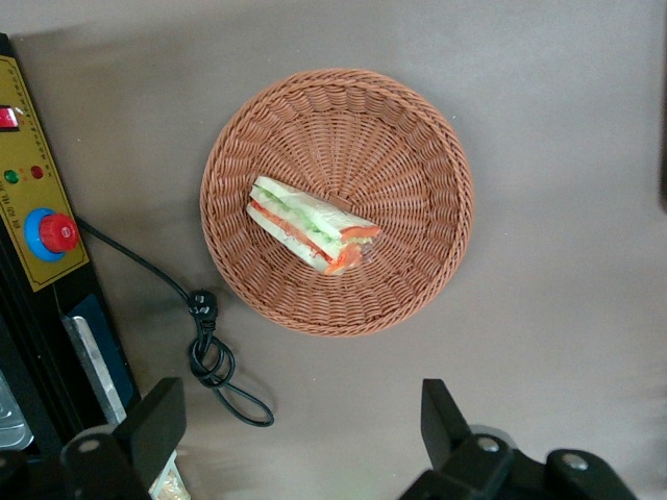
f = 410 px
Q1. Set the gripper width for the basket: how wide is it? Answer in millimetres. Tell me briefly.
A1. Best guess: 292 millimetres.

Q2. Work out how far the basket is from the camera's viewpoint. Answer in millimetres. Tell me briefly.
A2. About 443 millimetres from the camera.

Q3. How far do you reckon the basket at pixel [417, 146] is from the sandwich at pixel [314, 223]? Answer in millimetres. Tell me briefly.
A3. roughly 151 millimetres

